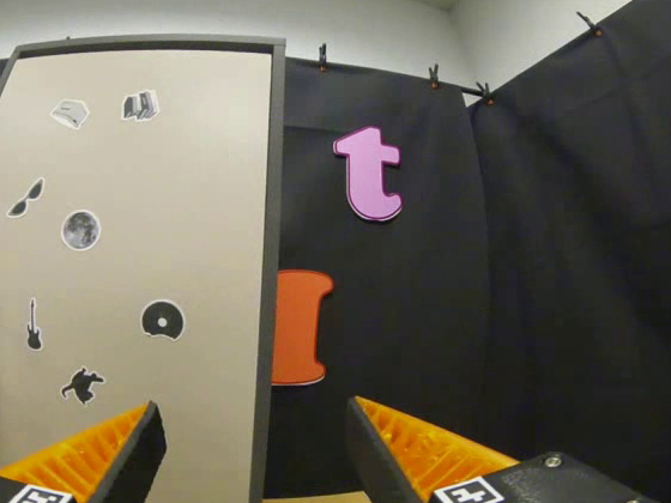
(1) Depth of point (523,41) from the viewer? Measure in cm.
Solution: 154.2 cm
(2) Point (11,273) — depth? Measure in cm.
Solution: 26.1 cm
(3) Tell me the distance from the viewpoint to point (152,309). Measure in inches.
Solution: 12.0 in
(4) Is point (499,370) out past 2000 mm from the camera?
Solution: no
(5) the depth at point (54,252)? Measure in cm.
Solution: 27.8 cm
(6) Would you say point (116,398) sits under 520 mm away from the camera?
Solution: yes
